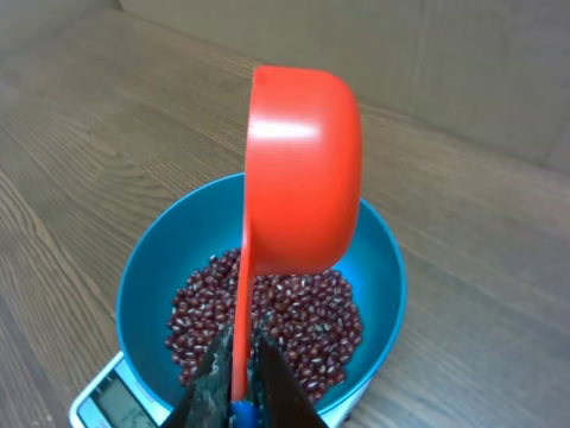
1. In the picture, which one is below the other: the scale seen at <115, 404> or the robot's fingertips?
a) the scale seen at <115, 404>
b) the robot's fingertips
a) the scale seen at <115, 404>
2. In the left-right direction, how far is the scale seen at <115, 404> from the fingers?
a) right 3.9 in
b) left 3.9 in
b) left 3.9 in
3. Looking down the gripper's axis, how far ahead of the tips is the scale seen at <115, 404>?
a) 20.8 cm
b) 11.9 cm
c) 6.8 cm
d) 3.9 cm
b) 11.9 cm
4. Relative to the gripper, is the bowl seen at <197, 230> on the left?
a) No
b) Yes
b) Yes
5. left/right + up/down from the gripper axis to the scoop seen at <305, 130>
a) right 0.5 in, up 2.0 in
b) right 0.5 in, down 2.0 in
a) right 0.5 in, up 2.0 in
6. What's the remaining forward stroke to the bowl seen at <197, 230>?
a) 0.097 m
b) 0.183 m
b) 0.183 m
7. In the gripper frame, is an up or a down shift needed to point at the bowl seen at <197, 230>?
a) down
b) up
a) down
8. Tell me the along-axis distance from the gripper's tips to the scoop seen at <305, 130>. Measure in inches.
0.6 in
